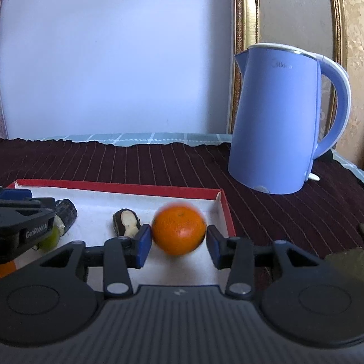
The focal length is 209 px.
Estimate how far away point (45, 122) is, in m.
0.83
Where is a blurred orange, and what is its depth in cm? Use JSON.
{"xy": [179, 230], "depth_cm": 12.5}
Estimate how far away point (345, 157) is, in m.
0.65
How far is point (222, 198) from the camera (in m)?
0.24
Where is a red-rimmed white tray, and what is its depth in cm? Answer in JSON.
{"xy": [119, 186], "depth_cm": 25.3}
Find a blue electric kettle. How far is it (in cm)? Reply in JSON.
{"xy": [279, 123], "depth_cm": 27.2}
